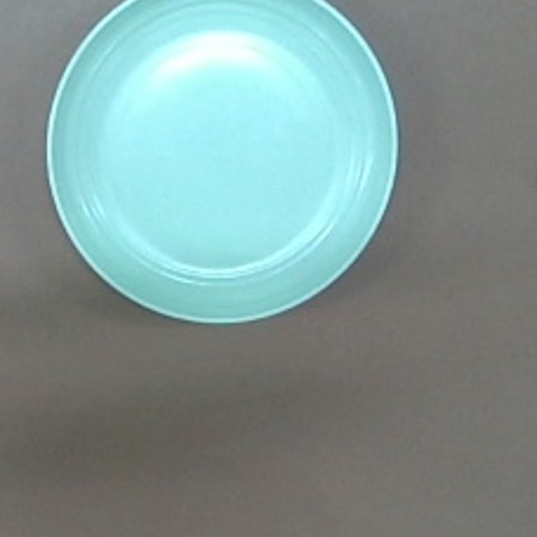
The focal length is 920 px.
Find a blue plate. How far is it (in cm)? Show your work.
Pixel: (222, 133)
Endpoints: (48, 146), (396, 146)
Size in pixels = 396 - 48 = 348 px
Real size ≈ 19.7 cm
Distance from the camera = focal length * real size / size in pixels = 920 * 19.7 / 348 = 52.1 cm
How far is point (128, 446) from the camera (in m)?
0.584
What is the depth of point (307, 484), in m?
0.591
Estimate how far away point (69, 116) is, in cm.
51.6
